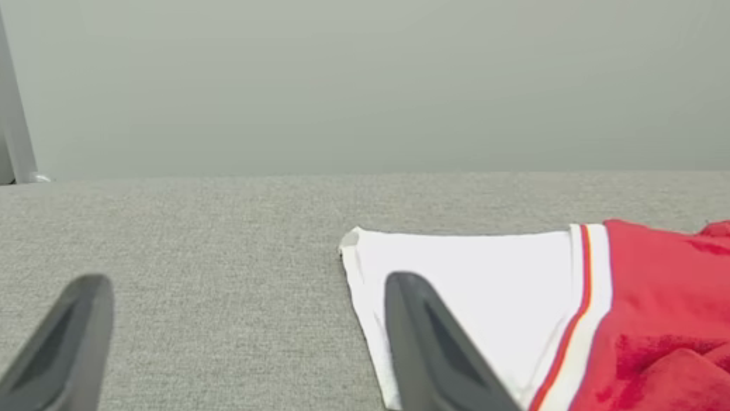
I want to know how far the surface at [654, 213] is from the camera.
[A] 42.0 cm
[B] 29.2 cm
A

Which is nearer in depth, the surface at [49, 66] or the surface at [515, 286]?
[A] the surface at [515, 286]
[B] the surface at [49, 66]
A

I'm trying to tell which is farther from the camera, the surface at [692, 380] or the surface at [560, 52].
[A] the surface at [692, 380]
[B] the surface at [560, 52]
B

